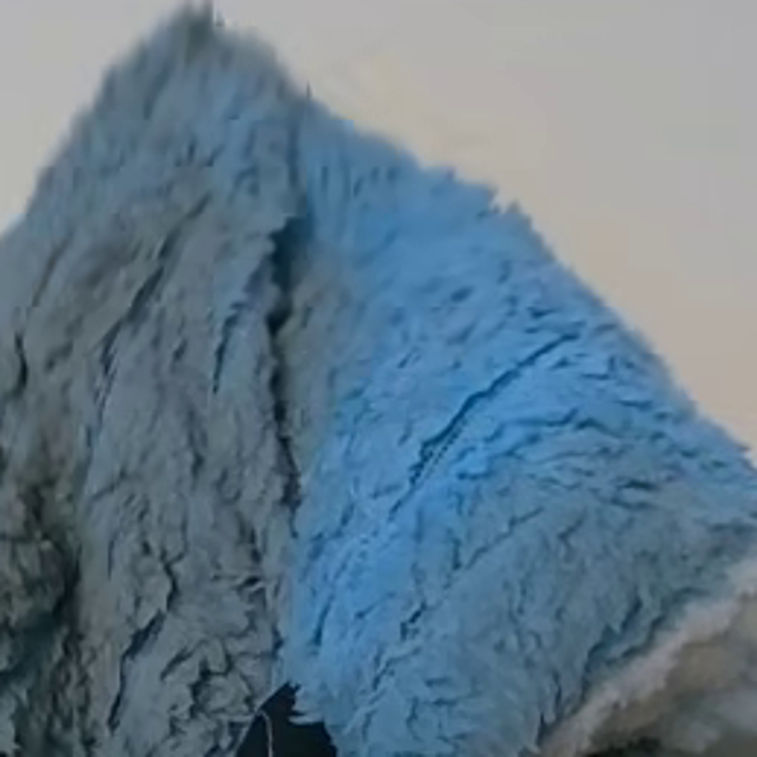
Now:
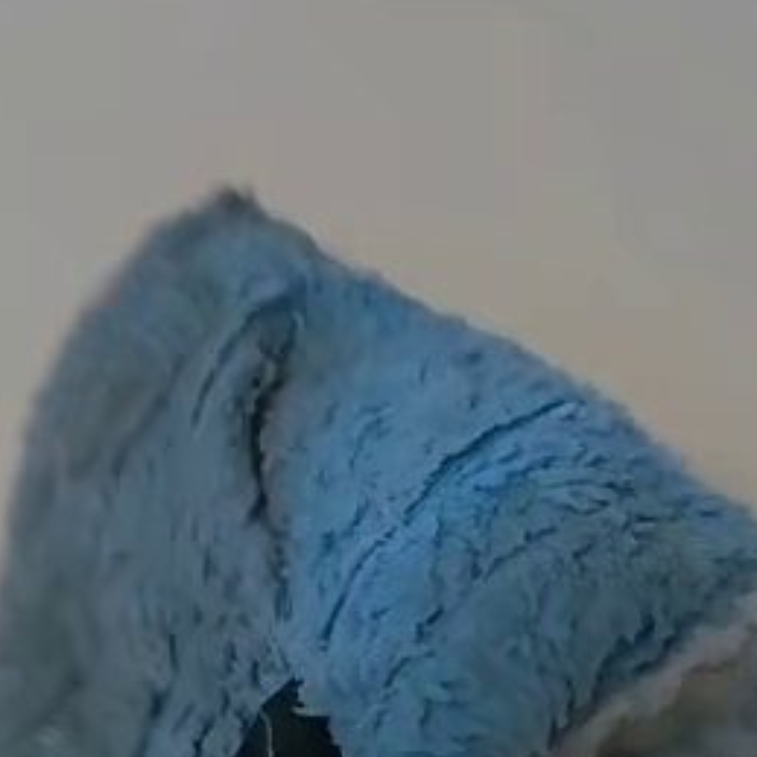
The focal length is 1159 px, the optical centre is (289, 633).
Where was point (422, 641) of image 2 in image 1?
moved
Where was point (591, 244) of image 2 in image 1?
out of view
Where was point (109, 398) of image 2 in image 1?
moved
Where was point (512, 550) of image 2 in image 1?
moved
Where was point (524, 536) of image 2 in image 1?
moved
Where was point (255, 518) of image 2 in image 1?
moved
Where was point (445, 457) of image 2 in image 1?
moved
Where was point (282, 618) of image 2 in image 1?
moved
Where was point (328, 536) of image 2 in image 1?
moved
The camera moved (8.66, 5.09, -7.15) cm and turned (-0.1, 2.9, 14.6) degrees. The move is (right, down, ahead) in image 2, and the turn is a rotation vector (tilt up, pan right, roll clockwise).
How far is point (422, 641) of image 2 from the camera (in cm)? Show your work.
In image 1: it moved, so can't triangulate
Depth ≈ 9.7 cm
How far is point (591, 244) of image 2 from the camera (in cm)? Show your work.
In image 1: out of view, so can't triangulate
Depth ≈ 19.3 cm
